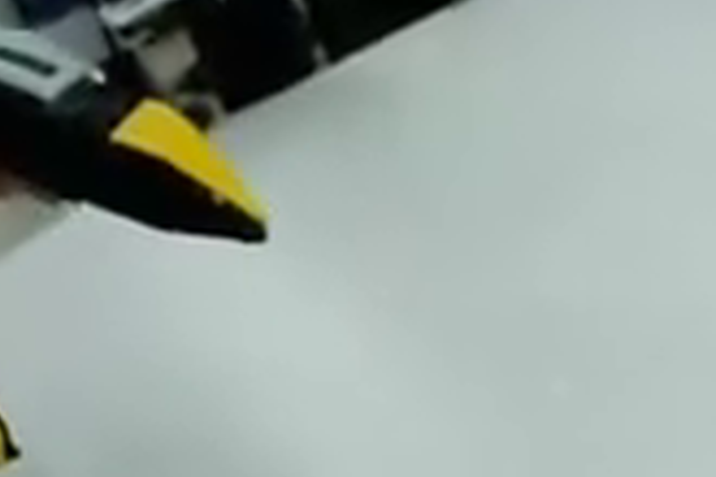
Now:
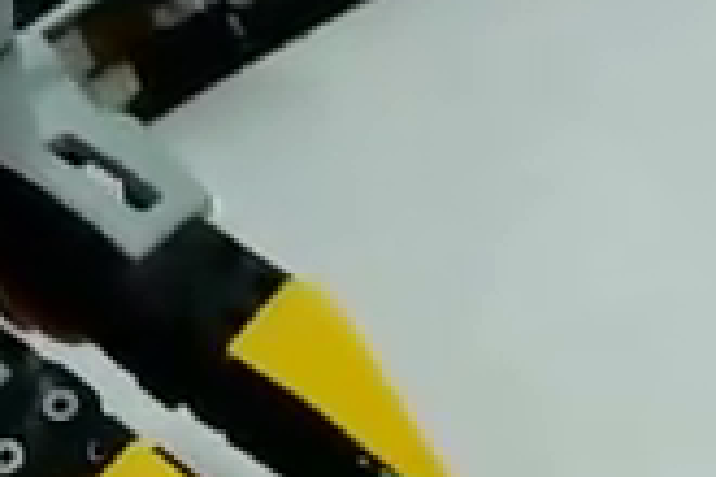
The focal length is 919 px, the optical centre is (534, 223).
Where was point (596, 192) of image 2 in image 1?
[685, 231]
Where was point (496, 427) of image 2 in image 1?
[598, 451]
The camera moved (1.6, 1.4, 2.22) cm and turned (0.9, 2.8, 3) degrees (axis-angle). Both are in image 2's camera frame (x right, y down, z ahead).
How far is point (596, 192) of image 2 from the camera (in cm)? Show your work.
In image 1: (685, 231)
Lens distortion: small
With the camera's turn undone = (685, 231) rotated by (-0.9, -2.8, -3) degrees = (640, 239)
Disparity in y = 239 - 192 = 47 px
Pixels from centre = 239 - 223 = 16 px
Depth = (focal length * move down - pixels from centre * move ahead) / disparity = (919 * 1.4 - 16 * 2.22) / 47 = (1286.6 - 35.52) / 47 = 1251.08 / 47 = 26.6 cm
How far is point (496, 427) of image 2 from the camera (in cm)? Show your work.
In image 1: (598, 451)
Lens distortion: small
With the camera's turn undone = (598, 451) rotated by (-0.9, -2.8, -3) degrees = (565, 463)
Disparity in x = 565 - 496 = 69 px
Pixels from centre = 565 - 534 = 31 px
Depth = (focal length * move right - pixels from centre * move ahead) / disparity = (919 * 1.6 - 31 * 2.22) / 69 = (1470.4 - 68.82) / 69 = 1401.58 / 69 = 20.3 cm
